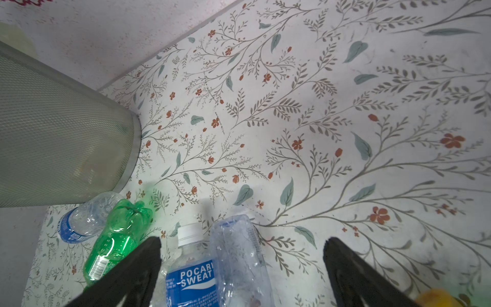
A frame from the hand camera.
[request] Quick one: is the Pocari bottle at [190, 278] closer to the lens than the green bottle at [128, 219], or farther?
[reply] closer
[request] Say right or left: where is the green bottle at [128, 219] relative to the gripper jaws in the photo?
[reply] left
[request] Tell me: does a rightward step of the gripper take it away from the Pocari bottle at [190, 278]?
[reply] Yes
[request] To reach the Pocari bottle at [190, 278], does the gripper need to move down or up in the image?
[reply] down
